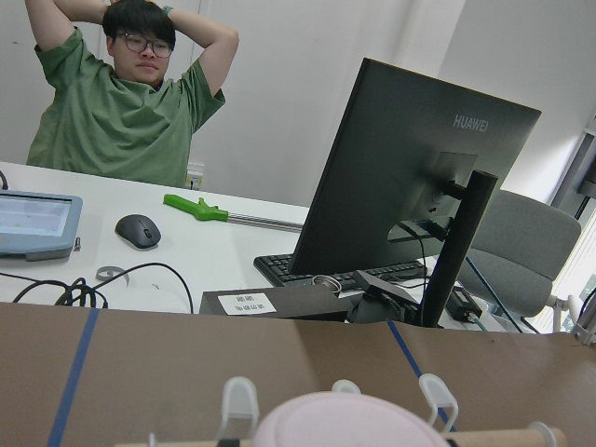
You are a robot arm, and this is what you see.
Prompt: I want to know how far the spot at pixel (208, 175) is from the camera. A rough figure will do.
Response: 98 in

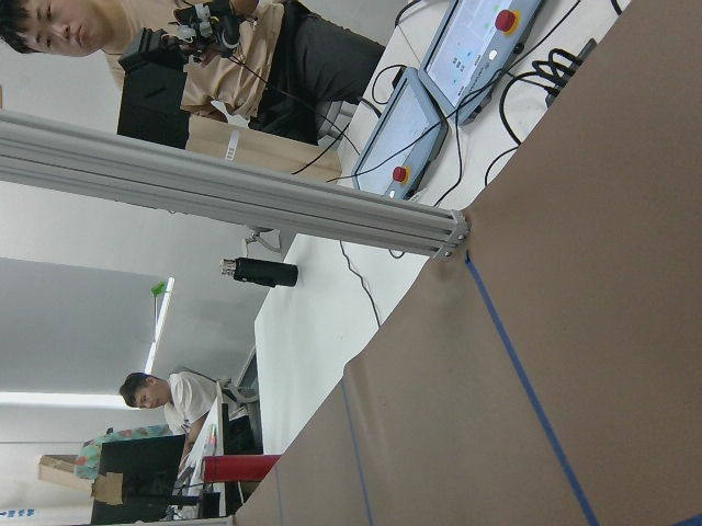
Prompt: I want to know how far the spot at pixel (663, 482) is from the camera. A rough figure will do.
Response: 16 in

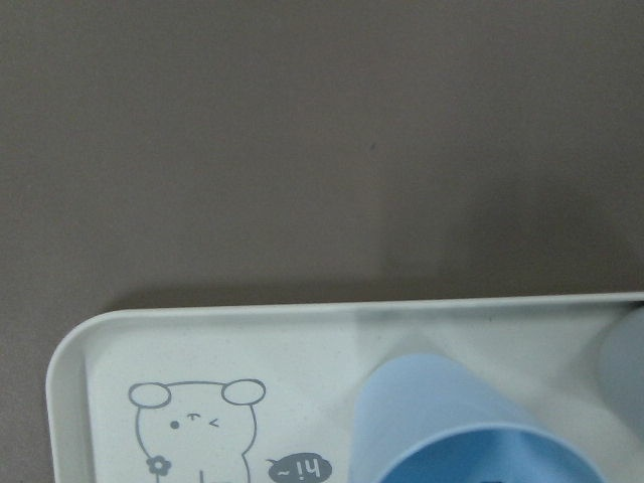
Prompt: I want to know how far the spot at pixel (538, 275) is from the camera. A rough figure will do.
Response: 8 in

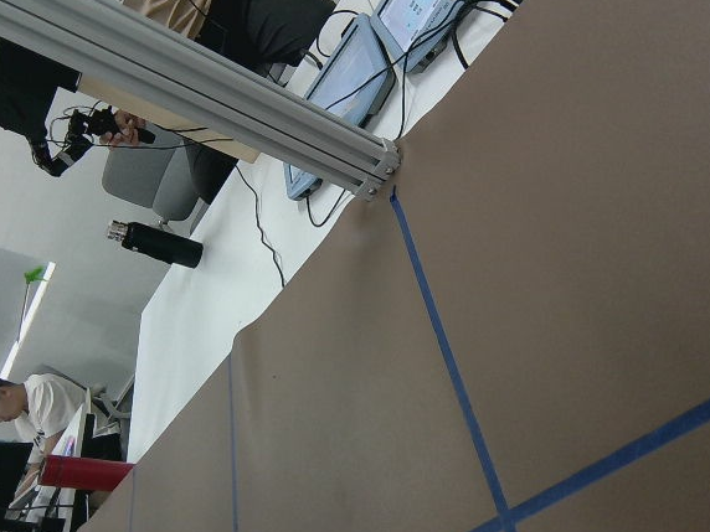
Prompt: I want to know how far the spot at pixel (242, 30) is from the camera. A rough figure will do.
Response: 59 in

